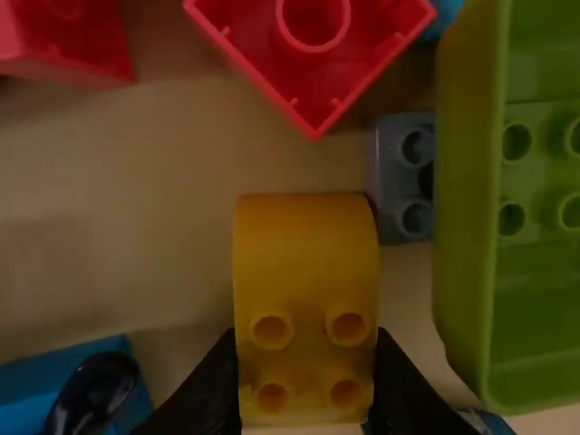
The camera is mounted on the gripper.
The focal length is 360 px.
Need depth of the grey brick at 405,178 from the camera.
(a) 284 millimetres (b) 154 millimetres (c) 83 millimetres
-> (c)
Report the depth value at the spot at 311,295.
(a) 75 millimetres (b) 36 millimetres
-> (a)
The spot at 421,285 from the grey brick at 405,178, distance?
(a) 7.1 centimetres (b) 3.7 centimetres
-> (b)
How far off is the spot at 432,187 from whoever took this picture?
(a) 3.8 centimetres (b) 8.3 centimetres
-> (b)
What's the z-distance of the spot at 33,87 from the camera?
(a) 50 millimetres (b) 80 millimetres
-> (b)
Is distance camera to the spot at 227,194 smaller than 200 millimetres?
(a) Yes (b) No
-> (a)
